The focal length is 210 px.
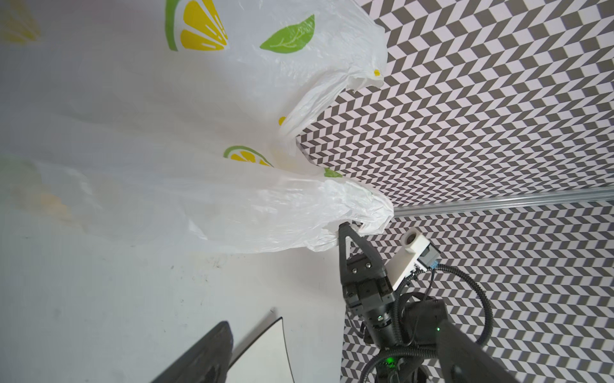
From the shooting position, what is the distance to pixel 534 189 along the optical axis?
69.6 centimetres

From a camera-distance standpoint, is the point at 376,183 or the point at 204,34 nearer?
the point at 204,34

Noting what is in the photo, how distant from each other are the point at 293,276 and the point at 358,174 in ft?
1.27

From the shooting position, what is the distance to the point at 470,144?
1.861ft

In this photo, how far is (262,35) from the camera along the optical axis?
0.783ft

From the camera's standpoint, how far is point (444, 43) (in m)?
0.38

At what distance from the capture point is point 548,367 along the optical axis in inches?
23.33

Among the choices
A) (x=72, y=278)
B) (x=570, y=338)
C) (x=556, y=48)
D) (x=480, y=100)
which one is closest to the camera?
(x=72, y=278)

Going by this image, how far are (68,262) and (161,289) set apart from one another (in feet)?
0.32

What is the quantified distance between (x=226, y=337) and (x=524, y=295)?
35.75 inches

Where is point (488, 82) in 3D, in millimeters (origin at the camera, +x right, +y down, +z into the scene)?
(324, -224, 421)

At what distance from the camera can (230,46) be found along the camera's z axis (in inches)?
9.31

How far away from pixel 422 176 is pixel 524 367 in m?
0.60

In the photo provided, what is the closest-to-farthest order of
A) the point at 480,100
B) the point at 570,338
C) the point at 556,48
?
the point at 556,48 < the point at 480,100 < the point at 570,338

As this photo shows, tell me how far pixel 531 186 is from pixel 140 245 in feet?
3.24

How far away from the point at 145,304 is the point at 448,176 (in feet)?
2.62

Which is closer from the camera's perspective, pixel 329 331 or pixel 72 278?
pixel 72 278

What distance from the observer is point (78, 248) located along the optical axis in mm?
219

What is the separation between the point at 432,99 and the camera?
18.65 inches

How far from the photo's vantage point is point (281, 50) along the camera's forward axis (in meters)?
0.26

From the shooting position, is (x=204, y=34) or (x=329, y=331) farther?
(x=329, y=331)

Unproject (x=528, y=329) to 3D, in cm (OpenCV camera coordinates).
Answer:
(61.4, 35.4, 63.8)

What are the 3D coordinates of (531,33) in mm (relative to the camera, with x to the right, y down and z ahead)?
(332, -256, 343)
